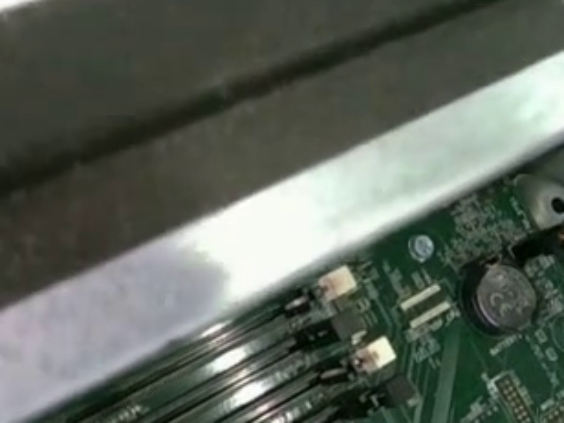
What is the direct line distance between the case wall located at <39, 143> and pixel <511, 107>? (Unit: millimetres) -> 29 millimetres.
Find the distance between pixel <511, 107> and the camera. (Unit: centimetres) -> 4.7 centimetres.
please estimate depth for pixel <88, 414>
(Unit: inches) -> 6.7 inches.
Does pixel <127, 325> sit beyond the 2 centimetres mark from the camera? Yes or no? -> Yes.
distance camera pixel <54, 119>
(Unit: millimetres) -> 34 millimetres.
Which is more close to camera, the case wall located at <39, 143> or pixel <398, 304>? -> The case wall located at <39, 143>.
